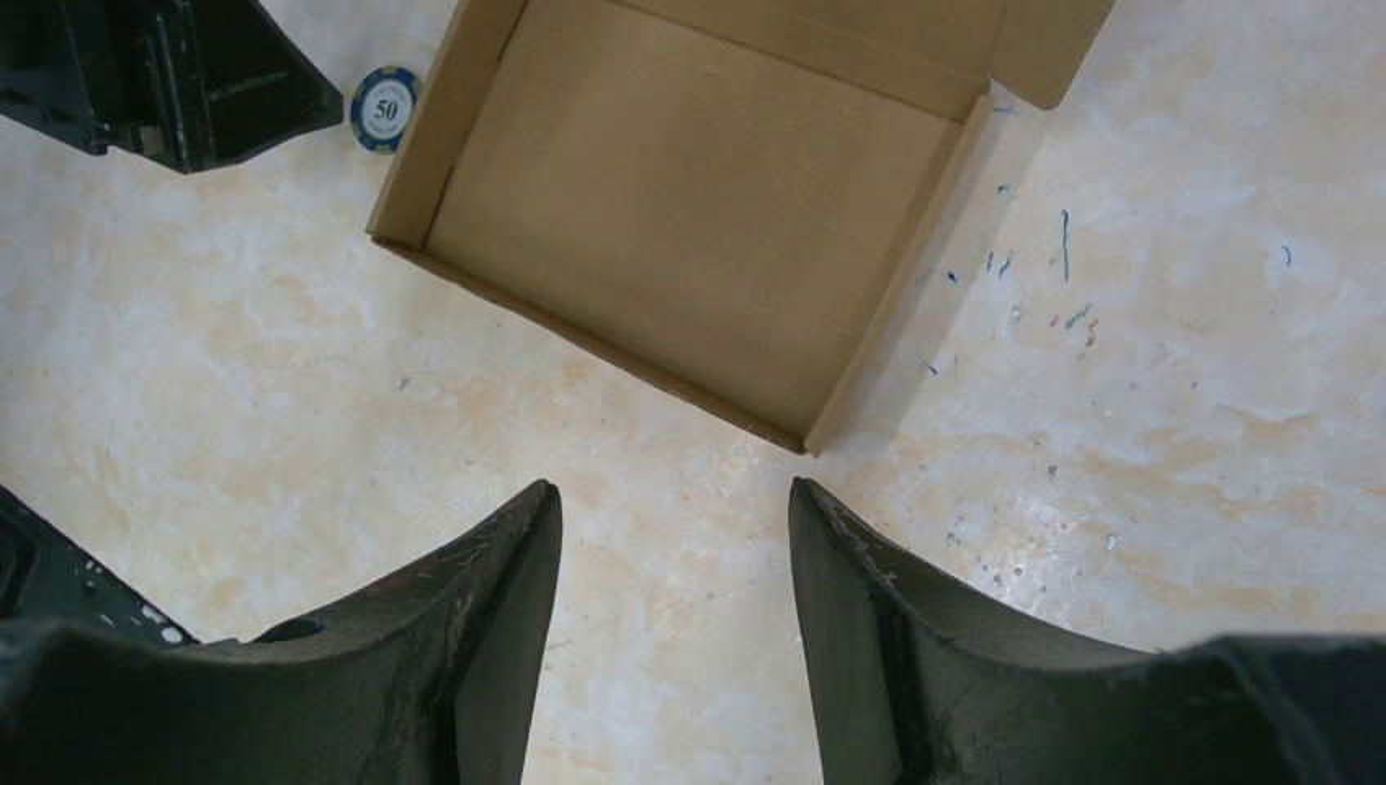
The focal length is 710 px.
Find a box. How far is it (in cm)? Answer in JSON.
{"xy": [680, 162], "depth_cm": 28.2}
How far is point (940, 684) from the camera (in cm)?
6.3
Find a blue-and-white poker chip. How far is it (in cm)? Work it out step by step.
Location: (388, 94)
Edge pixels: (365, 148), (397, 68)
Size in pixels = √((397 − 365)² + (148 − 68)²) = 86 px
Actual size ≈ 3.9 cm
Distance = focal length × actual size / size in pixels = 710 × 3.9 / 86 = 32.2 cm
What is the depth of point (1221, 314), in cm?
23.2
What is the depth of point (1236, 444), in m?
0.230
